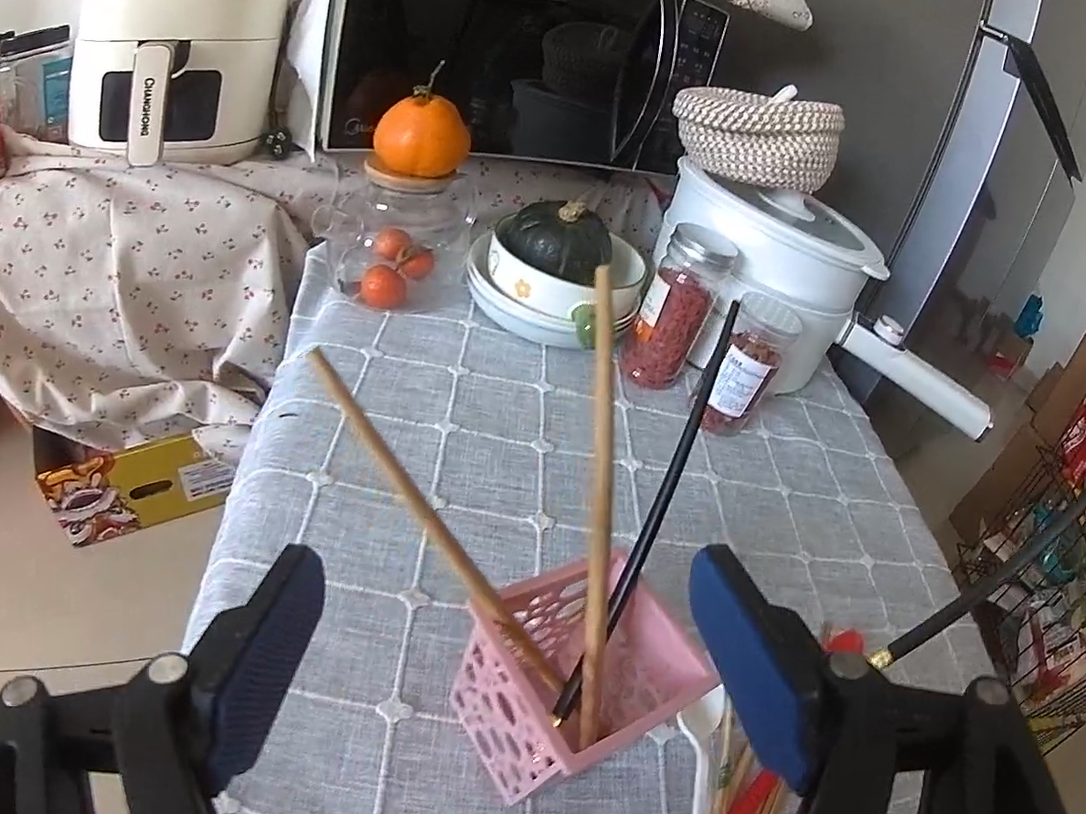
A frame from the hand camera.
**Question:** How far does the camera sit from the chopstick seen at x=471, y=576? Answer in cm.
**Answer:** 19 cm.

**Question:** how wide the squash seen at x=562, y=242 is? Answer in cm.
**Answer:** 10 cm.

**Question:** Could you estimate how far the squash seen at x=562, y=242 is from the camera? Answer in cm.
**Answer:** 48 cm.

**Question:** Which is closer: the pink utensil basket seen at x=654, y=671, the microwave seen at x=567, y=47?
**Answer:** The pink utensil basket.

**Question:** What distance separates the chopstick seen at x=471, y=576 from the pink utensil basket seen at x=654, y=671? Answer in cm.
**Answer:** 10 cm.

